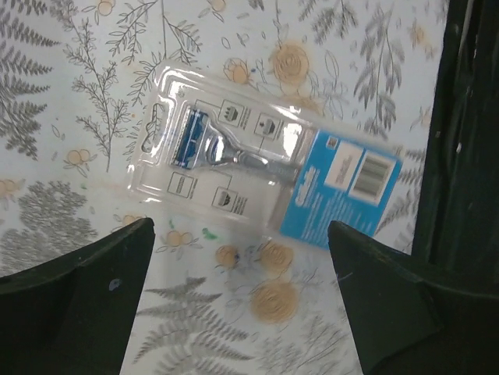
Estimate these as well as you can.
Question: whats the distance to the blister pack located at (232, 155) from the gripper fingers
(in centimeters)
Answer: 9.2cm

